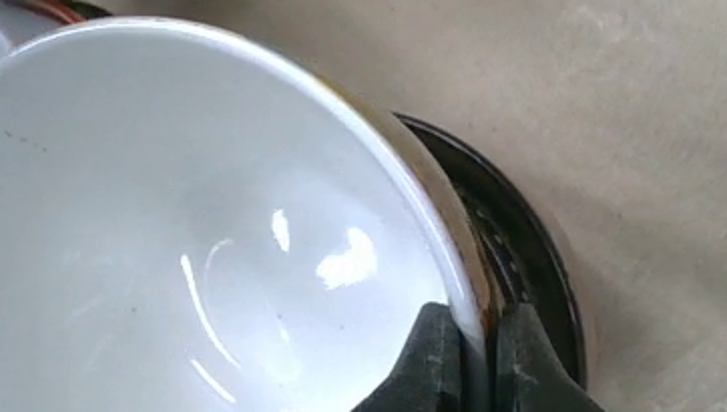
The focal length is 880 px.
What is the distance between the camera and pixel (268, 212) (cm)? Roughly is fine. 18
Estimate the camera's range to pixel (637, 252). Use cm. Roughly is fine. 25
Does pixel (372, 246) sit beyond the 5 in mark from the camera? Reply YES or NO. YES.
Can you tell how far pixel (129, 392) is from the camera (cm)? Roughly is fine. 18
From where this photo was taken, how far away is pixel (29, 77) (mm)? 153
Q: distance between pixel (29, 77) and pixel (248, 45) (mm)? 41
